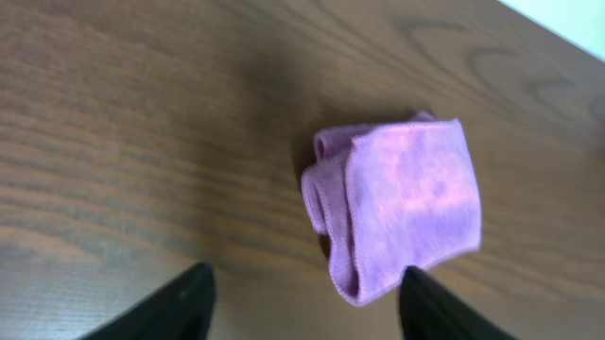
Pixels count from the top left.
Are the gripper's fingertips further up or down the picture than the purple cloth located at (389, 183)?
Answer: Down.
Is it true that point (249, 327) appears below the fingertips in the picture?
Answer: Yes.
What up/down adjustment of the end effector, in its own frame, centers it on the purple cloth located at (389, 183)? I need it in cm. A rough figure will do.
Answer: Down 3cm.
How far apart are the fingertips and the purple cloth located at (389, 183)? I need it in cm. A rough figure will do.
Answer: 14cm.
